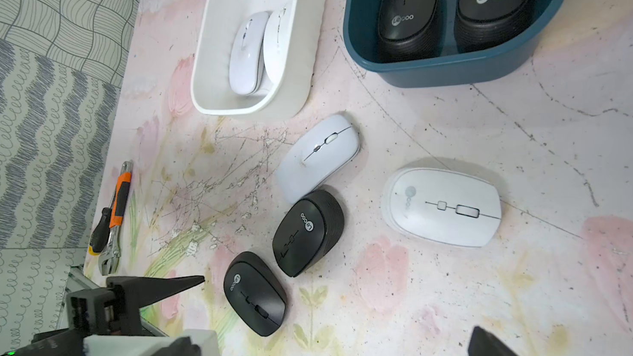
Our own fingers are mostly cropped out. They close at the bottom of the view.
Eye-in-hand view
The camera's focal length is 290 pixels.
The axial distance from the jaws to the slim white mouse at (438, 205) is 14.2 cm.
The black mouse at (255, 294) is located 25.4 cm from the end effector's fingertips.
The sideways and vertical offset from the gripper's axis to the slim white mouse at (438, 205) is 8.7 cm right and 3.0 cm down.
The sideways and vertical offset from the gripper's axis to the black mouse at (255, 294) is 8.6 cm left and 15.9 cm down.
